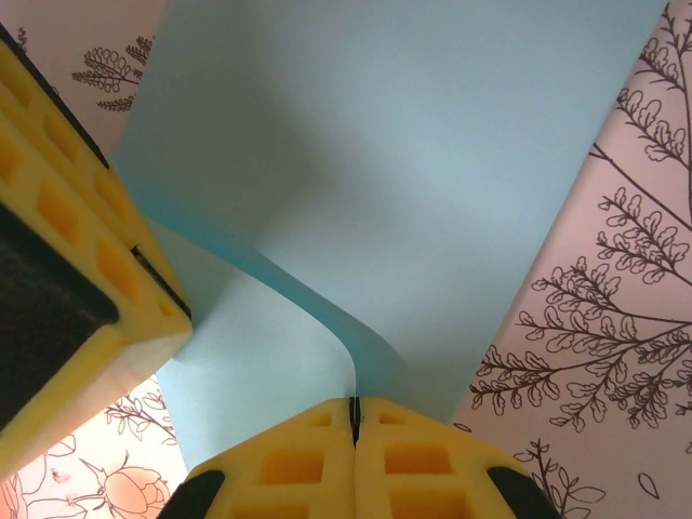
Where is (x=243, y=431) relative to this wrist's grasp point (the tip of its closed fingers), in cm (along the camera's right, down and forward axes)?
(-2.6, 0.5, 0.6)

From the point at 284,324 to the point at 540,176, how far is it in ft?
0.205

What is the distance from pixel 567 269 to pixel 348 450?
5.5 cm

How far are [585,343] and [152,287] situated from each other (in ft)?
0.276

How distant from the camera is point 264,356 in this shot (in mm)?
96

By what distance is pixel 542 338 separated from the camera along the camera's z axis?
3.41 inches

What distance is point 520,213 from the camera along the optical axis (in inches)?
3.38

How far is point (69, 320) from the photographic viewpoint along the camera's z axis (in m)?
0.047

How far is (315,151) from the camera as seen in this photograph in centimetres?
9.4

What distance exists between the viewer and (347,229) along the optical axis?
9.3cm

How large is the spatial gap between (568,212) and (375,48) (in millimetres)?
53

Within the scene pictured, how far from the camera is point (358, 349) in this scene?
9.3 centimetres

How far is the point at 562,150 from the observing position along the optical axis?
0.275ft

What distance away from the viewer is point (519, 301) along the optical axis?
0.087m

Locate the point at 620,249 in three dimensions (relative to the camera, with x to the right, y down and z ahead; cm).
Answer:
(5.4, -0.2, 8.3)

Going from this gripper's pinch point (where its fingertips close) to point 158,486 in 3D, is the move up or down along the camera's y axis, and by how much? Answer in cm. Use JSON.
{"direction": "down", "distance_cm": 2.2}

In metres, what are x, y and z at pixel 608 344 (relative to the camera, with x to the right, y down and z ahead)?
(0.052, 0.017, 0.084)

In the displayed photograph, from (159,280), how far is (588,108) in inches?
3.53

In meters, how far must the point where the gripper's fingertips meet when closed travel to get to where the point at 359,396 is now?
0.005

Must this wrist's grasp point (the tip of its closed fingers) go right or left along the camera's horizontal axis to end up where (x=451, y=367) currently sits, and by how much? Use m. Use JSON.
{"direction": "right", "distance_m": 0.021}

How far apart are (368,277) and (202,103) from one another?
0.184 feet

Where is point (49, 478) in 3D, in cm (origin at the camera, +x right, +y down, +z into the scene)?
(-8.1, 6.0, 11.3)
